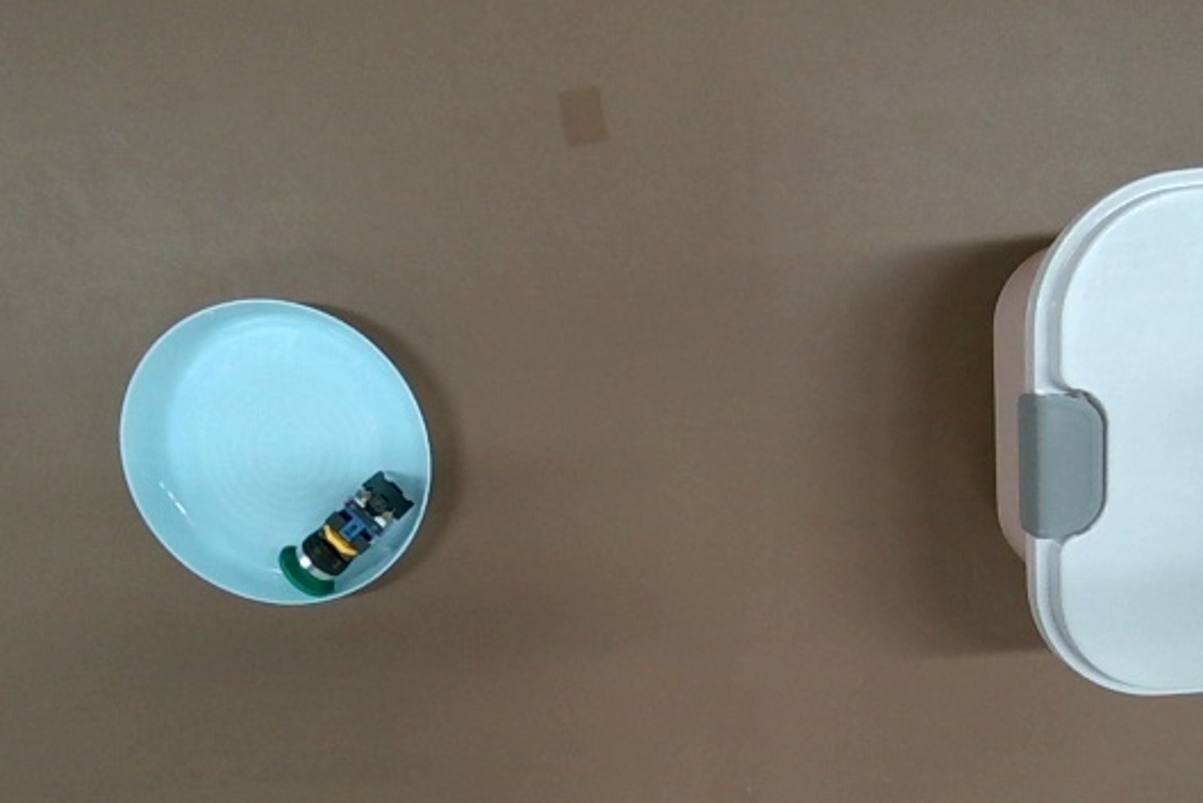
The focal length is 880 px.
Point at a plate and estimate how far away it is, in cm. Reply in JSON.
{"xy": [264, 408], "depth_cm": 53.6}
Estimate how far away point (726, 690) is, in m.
0.578
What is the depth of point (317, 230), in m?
0.514
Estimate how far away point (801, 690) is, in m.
0.578
